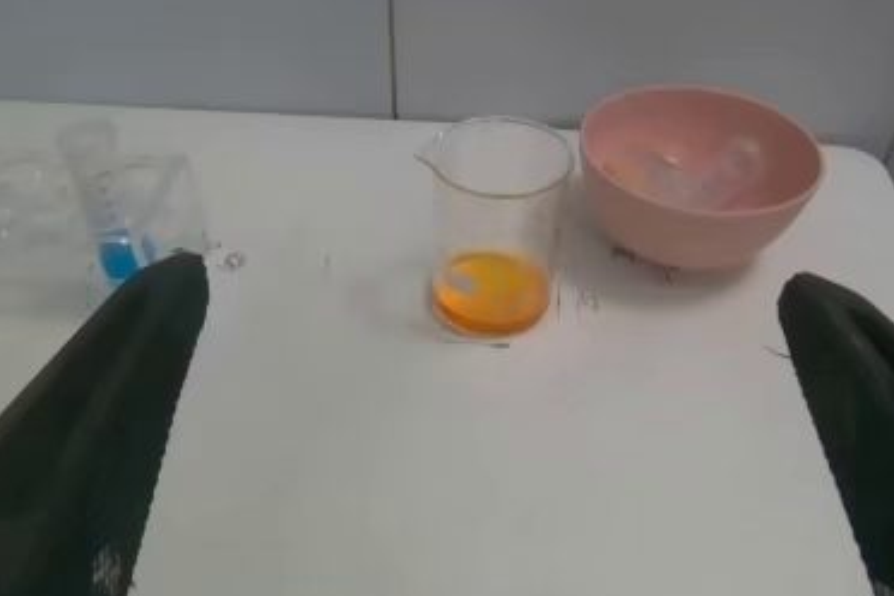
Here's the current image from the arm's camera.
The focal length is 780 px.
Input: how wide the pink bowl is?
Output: 14.4 centimetres
